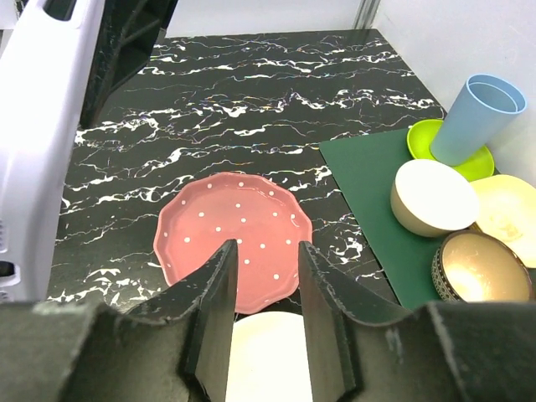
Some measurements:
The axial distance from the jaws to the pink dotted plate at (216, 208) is 19.8 cm.
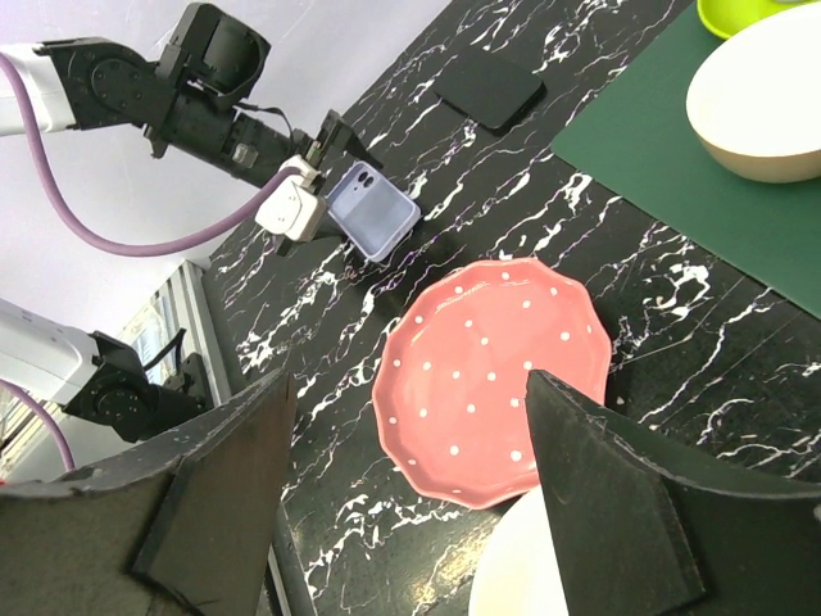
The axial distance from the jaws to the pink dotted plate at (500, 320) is 17.6 cm.
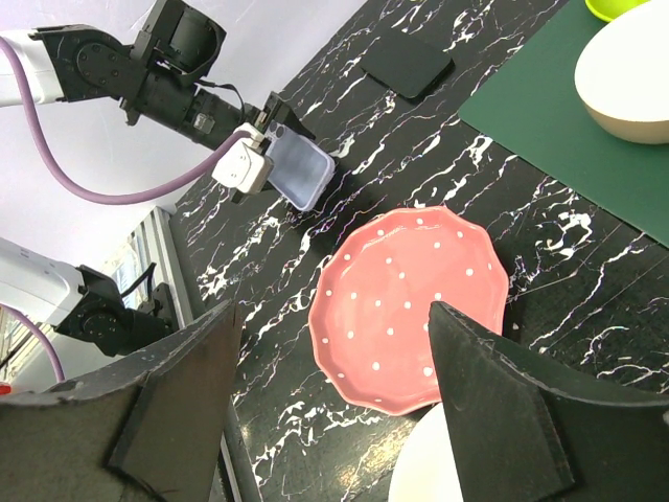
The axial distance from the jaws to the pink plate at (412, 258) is 17.3 cm.
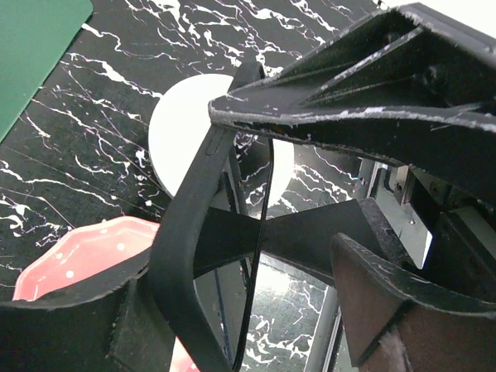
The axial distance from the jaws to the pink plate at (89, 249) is 8.2 cm.
